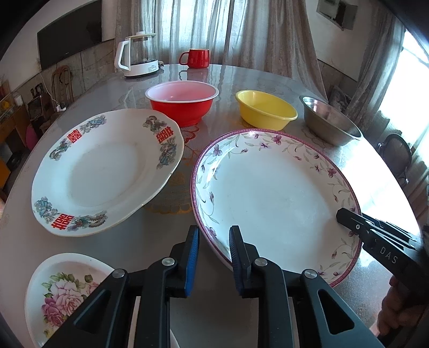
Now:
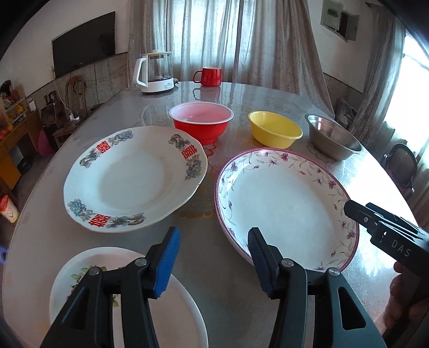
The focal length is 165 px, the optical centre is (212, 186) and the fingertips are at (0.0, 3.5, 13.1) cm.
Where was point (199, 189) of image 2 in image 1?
[174, 179]
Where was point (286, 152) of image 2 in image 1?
[279, 134]
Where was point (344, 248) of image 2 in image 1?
[347, 248]
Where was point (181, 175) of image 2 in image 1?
[154, 163]
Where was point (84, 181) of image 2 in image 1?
[53, 176]
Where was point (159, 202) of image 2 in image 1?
[128, 197]
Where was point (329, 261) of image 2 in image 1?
[330, 264]
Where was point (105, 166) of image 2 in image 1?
[76, 157]
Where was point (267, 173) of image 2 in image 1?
[257, 158]
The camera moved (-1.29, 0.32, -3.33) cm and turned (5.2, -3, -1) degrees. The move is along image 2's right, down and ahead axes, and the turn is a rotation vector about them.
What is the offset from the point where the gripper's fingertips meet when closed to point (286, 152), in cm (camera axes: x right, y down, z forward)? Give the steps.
In image 1: (279, 134)
Lens distortion: small
Without the rotation = (279, 134) rotated by (-5.2, 3, 1) degrees = (288, 150)
Shift in x = 288 - 286 = 2 px, too small to triangulate
Depth: about 23.5 cm
Right of the camera: about 11.5 cm
Down from the camera: about -5.4 cm
From the fingertips = (right, down, depth) - fingertips = (11.5, -5.4, 23.5) - (0.0, 3.5, 13.1) = (11.5, -8.9, 10.4) cm
Between the fingers? no
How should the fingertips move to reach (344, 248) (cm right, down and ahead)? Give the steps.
In image 1: (347, 248)
Lens distortion: too large to triangulate
Depth: about 14.4 cm
Right of the camera: about 16.4 cm
Down from the camera: about 7.7 cm
From the fingertips = (right, down, depth) - fingertips = (16.4, 7.7, 14.4) - (0.0, 3.5, 13.1) = (16.4, 4.2, 1.3) cm
Between the fingers? no
